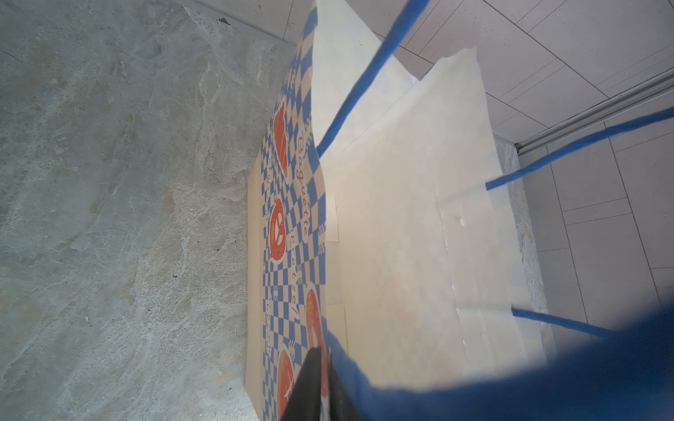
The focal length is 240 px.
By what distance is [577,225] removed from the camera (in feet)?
2.203

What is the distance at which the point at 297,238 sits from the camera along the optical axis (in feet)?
0.451

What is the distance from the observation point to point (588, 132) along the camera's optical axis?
2.231ft

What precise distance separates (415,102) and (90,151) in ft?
1.250

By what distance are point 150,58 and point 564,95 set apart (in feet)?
2.914

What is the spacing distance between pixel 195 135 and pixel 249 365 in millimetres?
307

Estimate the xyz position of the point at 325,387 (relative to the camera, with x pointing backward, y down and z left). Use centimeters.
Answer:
(-7.8, 5.2, 0.1)

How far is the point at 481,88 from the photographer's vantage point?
0.176m

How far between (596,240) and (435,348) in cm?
75.6

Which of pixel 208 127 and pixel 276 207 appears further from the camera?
pixel 208 127

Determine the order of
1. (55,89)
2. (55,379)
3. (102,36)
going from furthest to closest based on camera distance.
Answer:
(102,36), (55,89), (55,379)

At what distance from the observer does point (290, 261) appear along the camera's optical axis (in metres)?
0.152

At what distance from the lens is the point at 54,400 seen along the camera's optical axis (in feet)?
0.765

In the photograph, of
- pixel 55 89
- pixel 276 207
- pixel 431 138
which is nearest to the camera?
pixel 276 207

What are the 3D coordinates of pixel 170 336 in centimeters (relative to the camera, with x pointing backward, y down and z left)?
(-28.3, 13.0, 18.9)

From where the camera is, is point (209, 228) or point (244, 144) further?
point (244, 144)

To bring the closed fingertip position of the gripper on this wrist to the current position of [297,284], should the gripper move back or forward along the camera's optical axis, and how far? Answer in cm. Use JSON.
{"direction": "forward", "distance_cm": 4.3}

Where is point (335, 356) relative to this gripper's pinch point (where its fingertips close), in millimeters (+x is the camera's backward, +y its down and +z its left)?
(8, -5, -4)

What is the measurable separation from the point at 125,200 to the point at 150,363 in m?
0.186

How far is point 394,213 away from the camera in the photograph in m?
0.267

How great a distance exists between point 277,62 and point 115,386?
0.497m

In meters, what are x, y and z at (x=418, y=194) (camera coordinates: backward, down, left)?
(-0.237, -0.025, -0.093)

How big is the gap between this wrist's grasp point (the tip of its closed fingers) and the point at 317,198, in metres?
0.064

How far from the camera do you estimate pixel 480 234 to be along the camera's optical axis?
18.5 centimetres

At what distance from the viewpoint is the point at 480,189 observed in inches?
7.35

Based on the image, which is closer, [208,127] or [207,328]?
[207,328]

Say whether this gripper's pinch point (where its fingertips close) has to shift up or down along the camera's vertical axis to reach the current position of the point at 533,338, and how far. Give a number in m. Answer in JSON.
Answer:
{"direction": "down", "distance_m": 0.020}
